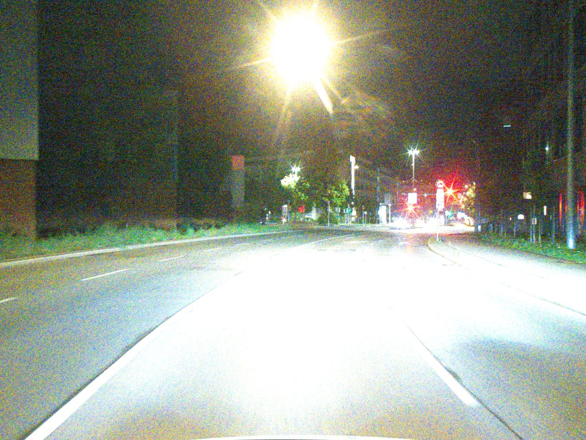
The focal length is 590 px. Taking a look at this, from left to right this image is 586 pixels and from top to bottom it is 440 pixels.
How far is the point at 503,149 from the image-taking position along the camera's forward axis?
64088 millimetres

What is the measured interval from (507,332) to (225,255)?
16.5 meters

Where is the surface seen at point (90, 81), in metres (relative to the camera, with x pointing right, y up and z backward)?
(-11.53, 7.49, -33.37)

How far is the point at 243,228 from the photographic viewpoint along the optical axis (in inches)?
1852

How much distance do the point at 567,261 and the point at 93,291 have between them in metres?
15.9

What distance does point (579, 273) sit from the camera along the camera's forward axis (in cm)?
1530

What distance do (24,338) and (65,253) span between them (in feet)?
44.9

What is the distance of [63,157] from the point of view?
3222 centimetres

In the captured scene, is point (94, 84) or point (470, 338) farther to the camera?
point (94, 84)

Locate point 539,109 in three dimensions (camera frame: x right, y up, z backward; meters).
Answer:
(17.17, 7.32, -41.56)

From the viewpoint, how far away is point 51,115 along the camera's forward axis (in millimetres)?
34916

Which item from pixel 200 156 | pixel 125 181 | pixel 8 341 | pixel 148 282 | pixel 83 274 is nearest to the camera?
pixel 8 341

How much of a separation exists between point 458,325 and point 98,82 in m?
29.9

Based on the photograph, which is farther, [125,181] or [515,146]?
[515,146]

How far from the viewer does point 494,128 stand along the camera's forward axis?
64632mm

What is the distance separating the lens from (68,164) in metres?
32.7

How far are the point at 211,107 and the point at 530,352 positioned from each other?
52033 mm

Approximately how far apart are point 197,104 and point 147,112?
68.8 ft

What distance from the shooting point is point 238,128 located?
5966cm

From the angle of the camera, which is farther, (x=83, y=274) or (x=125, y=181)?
(x=125, y=181)

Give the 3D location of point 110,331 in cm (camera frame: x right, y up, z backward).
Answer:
(-244, -141, -783)

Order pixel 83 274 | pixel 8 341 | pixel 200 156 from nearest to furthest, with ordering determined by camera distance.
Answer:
1. pixel 8 341
2. pixel 83 274
3. pixel 200 156

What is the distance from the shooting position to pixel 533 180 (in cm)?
3000
